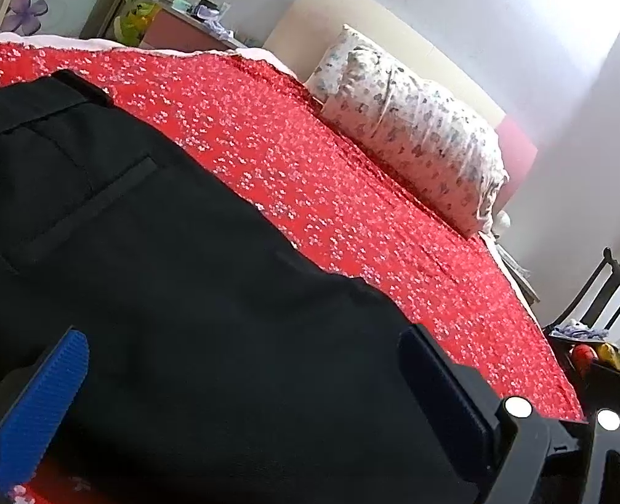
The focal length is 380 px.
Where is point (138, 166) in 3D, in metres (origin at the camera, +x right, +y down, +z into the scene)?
(-0.101, -0.051, 0.206)

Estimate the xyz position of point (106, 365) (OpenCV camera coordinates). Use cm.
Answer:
(-7.2, 4.2, 11.8)

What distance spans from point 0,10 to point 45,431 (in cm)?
170.6

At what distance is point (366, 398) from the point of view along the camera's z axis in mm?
226

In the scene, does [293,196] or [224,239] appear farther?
[293,196]

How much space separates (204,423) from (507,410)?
11.3 cm

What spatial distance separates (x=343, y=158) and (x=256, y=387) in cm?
83.4

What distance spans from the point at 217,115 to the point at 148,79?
122 millimetres

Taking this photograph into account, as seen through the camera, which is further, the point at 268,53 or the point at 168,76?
the point at 268,53

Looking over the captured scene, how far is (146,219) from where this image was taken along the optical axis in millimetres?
185

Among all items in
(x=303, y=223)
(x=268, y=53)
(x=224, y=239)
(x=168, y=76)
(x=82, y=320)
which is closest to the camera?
(x=82, y=320)

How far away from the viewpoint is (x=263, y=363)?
0.187m

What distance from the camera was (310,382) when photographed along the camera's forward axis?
0.206m

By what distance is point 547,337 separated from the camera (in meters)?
1.662

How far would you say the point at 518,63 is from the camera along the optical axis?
1.669 meters

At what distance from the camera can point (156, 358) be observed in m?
0.135

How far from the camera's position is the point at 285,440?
0.541 feet

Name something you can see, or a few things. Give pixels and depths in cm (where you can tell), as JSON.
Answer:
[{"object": "black pants", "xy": [146, 253], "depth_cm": 16.9}, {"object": "red floral bedspread", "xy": [307, 142]}]
